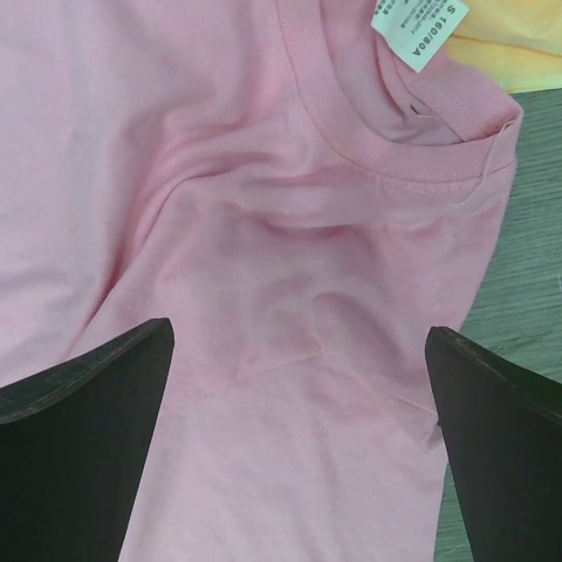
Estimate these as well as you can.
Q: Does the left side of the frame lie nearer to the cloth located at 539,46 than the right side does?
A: no
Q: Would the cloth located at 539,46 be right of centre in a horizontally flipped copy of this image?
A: no
